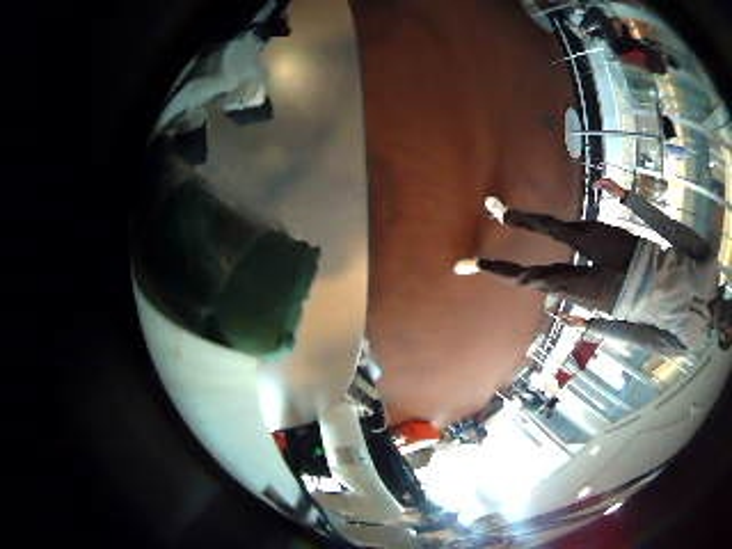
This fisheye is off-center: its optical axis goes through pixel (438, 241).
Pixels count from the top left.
Out of the surface at (456, 303) and the surface at (506, 392), the one further from the camera is the surface at (506, 392).
In this image, the depth of the surface at (314, 220) is roughly 3.9 inches.
The Euclidean distance from the surface at (442, 186) to the surface at (506, 392) measures 192.7 inches.
